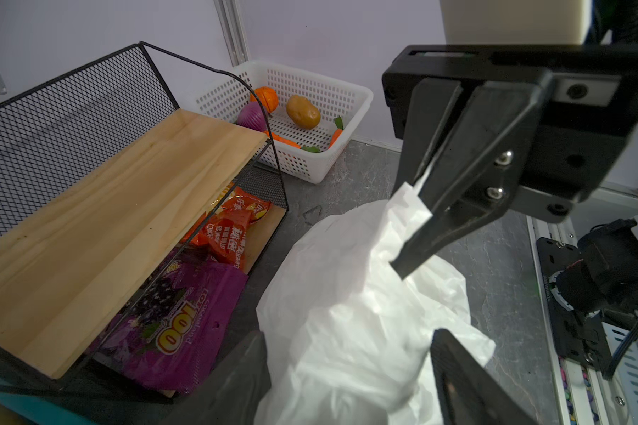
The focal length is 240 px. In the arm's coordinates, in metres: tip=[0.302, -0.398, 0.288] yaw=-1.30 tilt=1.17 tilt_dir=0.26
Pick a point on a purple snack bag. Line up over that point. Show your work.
Purple snack bag: at (161, 349)
Going straight down, the gripper lands at: (342, 347)
Error right in the picture ≈ -0.190 m
Error up in the picture ≈ 0.039 m
Picture right, in the arm's axes = (cos(yaw), sin(yaw)) = (cos(-1.30), sin(-1.30)) = (0.267, -0.964)
Picture up, in the arm's axes = (-sin(yaw), cos(yaw)) = (0.964, 0.267)
Move = error right × picture right + error up × picture up = -0.190 × (0.267, -0.964) + 0.039 × (0.964, 0.267) = (-0.013, 0.194) m
Target = tip + move = (0.302, -0.398) + (-0.013, 0.194) = (0.289, -0.204) m
Distance to move = √((-0.013)² + 0.194²) = 0.194 m
Lined up to begin with (within 0.02 m)? 0.194 ≥ 0.02, so no
